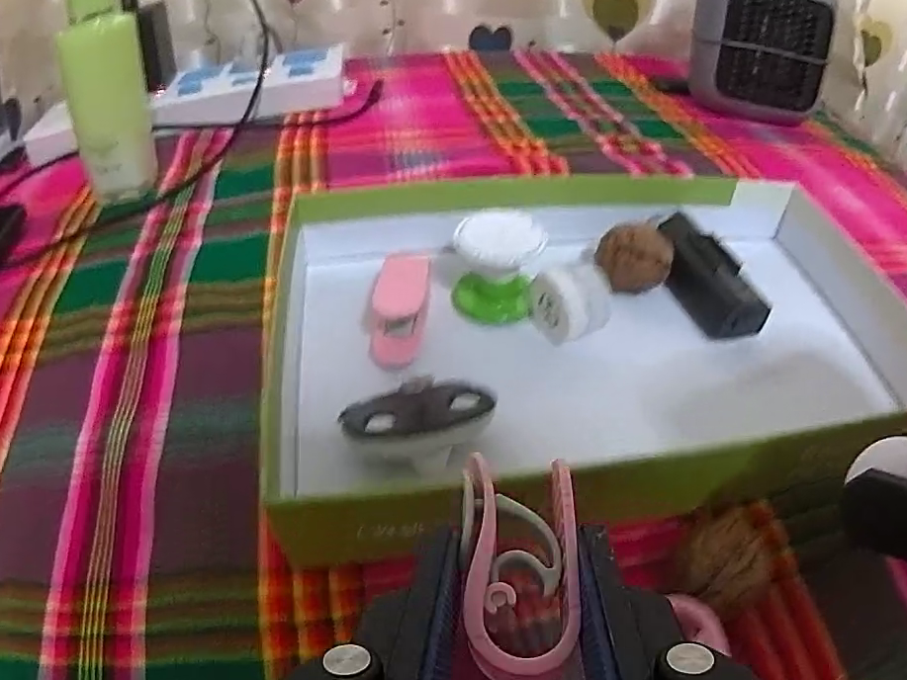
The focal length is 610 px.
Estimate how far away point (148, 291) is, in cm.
23.6
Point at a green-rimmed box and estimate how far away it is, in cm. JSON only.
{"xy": [665, 422], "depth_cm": 20.7}
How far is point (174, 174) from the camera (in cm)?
31.4
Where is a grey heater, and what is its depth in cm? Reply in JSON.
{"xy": [764, 16], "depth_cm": 36.2}
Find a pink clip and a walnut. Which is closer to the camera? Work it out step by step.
Pink clip: pixel (402, 293), depth: about 20.5 cm
Walnut: pixel (632, 252), depth: about 23.5 cm
Compare the depths: 20.5 < 23.5
Closer: pink clip
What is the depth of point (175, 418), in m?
0.19
